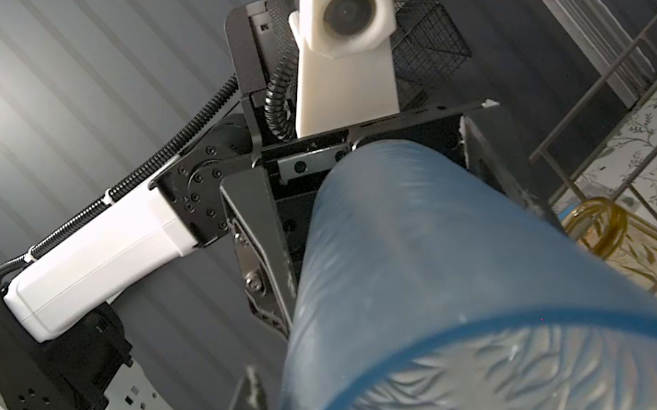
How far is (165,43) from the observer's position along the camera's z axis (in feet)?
2.26

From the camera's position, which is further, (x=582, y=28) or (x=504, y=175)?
(x=582, y=28)

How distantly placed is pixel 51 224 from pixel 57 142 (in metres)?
0.12

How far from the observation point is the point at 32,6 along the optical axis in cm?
64.1

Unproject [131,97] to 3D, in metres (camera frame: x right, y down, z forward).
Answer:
(-0.301, -0.153, 0.696)

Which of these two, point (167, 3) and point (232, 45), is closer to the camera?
point (232, 45)

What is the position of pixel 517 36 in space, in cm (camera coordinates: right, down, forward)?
(30.9, -26.2, 79.7)

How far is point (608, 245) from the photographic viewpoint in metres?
0.37

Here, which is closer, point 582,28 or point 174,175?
point 174,175

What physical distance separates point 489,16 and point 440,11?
3.44 inches

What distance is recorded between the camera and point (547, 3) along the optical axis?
79.5cm

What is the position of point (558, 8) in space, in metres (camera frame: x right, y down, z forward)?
(0.375, -0.306, 0.795)

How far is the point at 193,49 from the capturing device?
2.293 ft

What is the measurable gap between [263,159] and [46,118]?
604 millimetres

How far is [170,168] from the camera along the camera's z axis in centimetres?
31.5

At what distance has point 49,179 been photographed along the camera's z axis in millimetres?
698

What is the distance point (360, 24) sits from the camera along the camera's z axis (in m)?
0.19

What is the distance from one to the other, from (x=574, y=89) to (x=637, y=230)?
54.3 centimetres

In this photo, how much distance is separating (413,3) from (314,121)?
58.3 centimetres

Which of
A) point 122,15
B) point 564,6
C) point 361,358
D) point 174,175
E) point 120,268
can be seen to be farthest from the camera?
point 564,6

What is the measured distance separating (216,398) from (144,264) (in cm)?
51.6

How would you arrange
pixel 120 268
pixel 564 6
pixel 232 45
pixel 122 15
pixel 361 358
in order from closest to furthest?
pixel 361 358
pixel 232 45
pixel 120 268
pixel 122 15
pixel 564 6

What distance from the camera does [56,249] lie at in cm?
37.5
